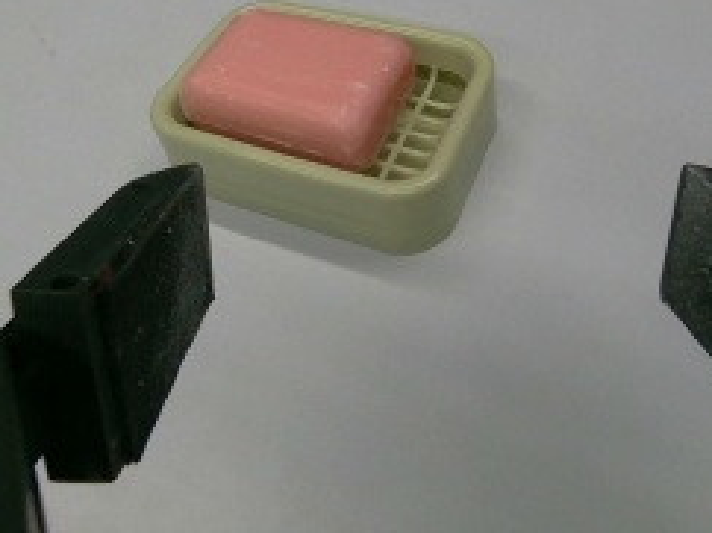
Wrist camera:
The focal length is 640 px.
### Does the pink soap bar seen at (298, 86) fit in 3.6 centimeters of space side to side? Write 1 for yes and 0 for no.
0

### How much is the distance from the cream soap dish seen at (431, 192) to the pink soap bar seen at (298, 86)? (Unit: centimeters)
6.0 centimeters

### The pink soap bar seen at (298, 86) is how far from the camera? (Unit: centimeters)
22.6 centimeters

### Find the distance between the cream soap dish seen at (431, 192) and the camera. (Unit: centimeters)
21.2 centimeters

